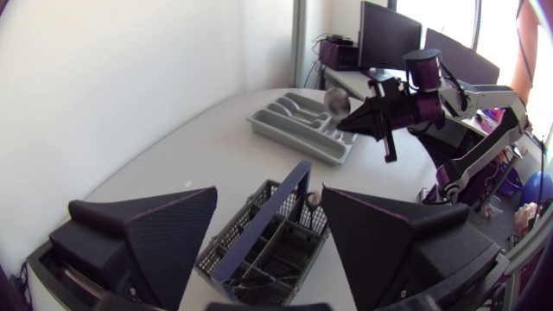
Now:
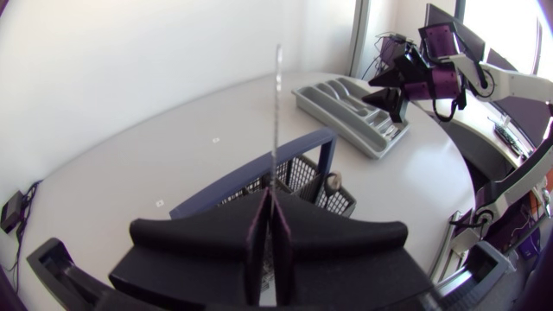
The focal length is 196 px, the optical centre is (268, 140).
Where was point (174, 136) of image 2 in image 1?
[146, 185]
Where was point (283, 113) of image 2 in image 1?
[243, 141]
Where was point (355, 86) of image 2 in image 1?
[303, 98]
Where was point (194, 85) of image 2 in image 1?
[151, 128]
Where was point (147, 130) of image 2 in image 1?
[117, 184]
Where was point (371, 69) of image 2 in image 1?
[312, 73]
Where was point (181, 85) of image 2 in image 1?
[139, 131]
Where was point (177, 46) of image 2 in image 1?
[128, 92]
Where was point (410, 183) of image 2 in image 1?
[374, 177]
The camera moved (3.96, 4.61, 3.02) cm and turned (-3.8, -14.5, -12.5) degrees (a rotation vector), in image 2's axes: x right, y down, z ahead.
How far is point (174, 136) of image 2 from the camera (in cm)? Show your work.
Match in image 1: (146, 185)
Lens distortion: too large to triangulate
Depth ≈ 54.5 cm
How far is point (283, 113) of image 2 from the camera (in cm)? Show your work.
Match in image 1: (243, 141)
Lens distortion: small
With the camera's turn undone = (243, 141) rotated by (3.8, 14.5, 12.5) degrees = (294, 128)
Shift in y = 128 - 113 = 15 px
Pixels from centre = 128 - 140 = -12 px
Depth = (focal length * move down - pixels from centre * move ahead) / shift = (196 * 4.61 - (-12) * 3.02) / 15 = (903.56 - (-36.24)) / 15 = 939.8 / 15 = 62.7 cm
